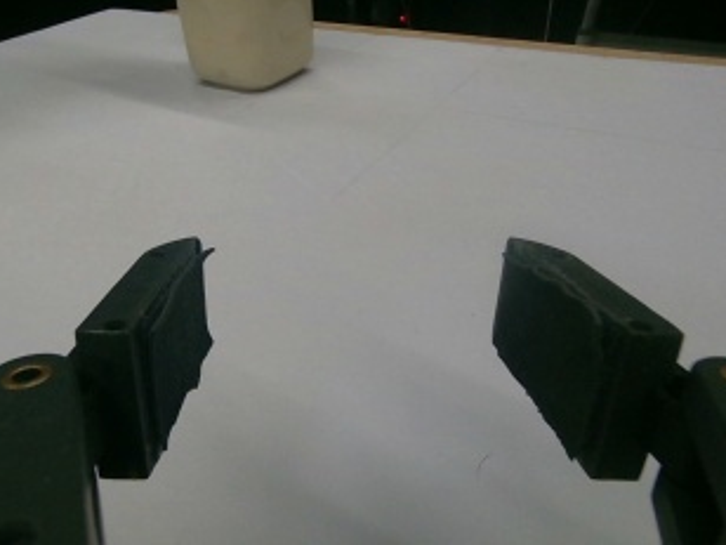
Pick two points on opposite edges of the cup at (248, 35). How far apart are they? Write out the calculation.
True span ≈ 9.5 cm
Endpoints: (185, 35), (312, 35)
Span in pixels = 312 - 185 = 127 px
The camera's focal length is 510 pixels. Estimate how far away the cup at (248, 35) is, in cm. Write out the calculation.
Distance = focal length · true span / span in pixels = 510 · 9.5 / 127 = 38.1 cm
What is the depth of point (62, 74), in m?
0.452
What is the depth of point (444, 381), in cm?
16.3
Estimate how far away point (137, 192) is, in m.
0.273
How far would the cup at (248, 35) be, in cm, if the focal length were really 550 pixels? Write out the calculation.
Distance = focal length · true span / span in pixels = 550 · 9.5 / 127 = 41.1 cm
